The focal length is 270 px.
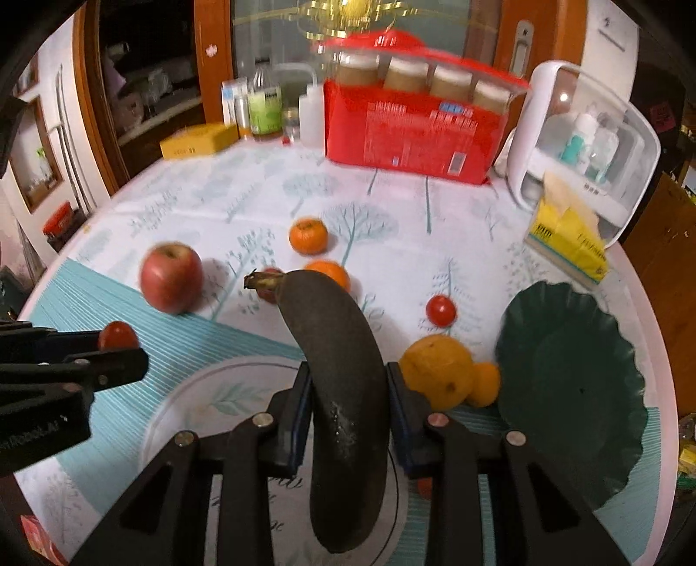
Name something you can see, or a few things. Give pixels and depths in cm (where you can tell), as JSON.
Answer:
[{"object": "white storage case", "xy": [583, 144]}, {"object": "yellow box", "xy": [198, 140], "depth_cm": 42.6}, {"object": "yellow tissue pack", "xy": [570, 240], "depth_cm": 25.4}, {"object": "dark green plate", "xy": [574, 392]}, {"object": "cherry tomato", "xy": [440, 310], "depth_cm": 21.1}]

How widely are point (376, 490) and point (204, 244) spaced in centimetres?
30.1

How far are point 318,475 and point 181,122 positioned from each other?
1.77 m

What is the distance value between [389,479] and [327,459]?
0.310 ft

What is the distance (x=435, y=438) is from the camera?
72 millimetres

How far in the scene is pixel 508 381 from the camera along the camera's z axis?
0.17 metres

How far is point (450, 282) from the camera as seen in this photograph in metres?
0.26

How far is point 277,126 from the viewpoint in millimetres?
469

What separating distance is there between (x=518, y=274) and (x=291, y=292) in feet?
0.90

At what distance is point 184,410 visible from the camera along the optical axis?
16.6 cm

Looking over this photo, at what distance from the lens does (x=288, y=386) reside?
0.19 m

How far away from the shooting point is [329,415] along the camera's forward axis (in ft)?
0.31

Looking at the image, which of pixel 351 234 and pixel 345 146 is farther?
pixel 345 146

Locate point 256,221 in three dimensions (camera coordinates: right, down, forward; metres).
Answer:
(-0.113, -0.097, 0.305)

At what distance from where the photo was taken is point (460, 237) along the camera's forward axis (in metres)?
0.30

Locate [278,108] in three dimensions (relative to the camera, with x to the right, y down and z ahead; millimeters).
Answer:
(-148, -401, 440)

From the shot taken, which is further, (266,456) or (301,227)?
(301,227)

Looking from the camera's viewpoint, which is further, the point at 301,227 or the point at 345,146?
the point at 345,146
